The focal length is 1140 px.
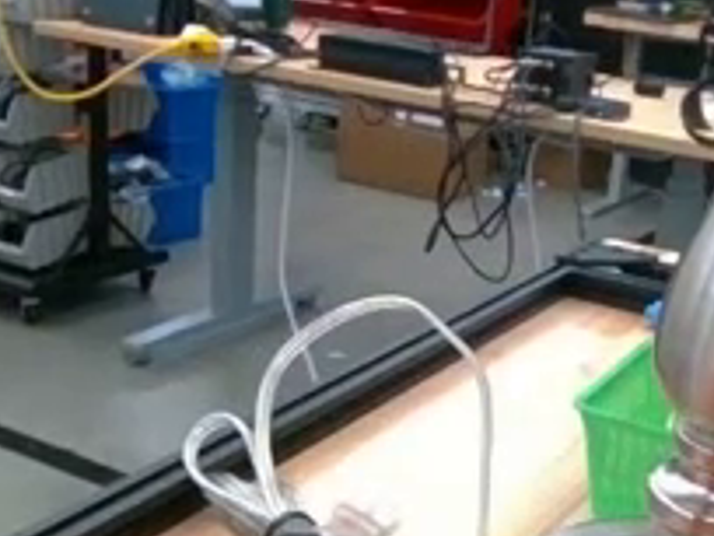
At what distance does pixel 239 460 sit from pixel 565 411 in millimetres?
203

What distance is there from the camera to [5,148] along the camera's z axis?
9.113 feet

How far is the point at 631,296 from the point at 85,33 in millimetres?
1743

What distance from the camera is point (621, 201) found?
10.314 ft

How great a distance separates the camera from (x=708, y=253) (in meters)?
0.331

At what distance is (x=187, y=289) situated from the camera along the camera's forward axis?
3027 mm

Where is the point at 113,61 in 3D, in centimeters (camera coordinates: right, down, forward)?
(-53.6, -45.4, 268.7)

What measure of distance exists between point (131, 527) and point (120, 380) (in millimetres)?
2069

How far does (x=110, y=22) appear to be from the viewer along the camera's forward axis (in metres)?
2.474

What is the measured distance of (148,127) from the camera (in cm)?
315.6

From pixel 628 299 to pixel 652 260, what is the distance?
7.6cm

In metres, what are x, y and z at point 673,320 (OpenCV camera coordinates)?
(0.097, 0.016, 0.338)

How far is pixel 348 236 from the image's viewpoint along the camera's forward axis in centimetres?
340.0

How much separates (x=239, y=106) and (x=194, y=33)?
548mm

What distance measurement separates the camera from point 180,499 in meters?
0.461

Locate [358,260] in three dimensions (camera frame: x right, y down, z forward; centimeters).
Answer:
(1.3, -1.3, 320.0)

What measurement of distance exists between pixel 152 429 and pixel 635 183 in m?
1.637

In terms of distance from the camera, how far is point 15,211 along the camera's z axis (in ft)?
9.172
